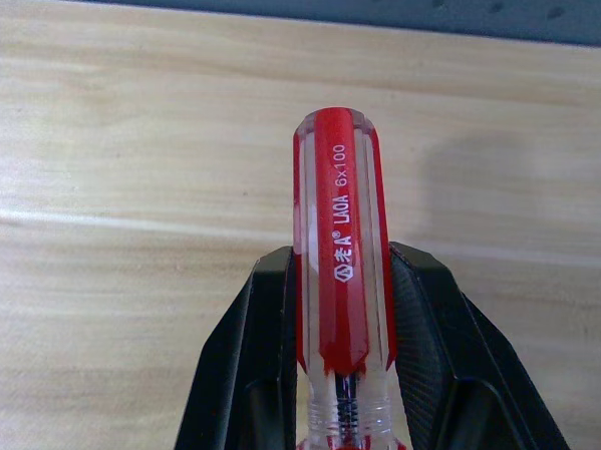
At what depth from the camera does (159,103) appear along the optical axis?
0.161 m

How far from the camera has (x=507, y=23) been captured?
17.7 cm

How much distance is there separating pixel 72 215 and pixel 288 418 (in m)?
0.115

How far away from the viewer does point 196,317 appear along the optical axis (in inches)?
5.12

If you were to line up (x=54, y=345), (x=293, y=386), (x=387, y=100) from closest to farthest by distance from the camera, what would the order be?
(x=293, y=386), (x=54, y=345), (x=387, y=100)

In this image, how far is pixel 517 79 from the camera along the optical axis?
0.169m

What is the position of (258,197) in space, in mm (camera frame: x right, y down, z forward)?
(-16, -10, 146)

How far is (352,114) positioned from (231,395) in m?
0.073

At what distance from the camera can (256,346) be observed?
66 mm

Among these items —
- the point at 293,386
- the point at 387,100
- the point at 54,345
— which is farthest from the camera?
the point at 387,100

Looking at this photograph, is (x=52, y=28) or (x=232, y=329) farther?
(x=52, y=28)

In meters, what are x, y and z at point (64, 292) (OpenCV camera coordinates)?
(-0.079, 0.023, 0.132)

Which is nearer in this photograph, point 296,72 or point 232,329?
point 232,329

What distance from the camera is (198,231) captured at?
5.55 inches

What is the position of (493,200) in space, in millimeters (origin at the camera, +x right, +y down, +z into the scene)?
(72, -9, 147)

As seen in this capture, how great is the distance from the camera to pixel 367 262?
0.285ft

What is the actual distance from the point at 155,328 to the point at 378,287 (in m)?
0.079

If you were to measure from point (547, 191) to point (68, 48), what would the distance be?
209 mm

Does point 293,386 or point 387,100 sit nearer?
point 293,386

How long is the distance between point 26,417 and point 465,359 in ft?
0.420

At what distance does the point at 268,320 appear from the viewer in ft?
0.232

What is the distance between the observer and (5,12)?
7.18 inches

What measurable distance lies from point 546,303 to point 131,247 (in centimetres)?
14.4
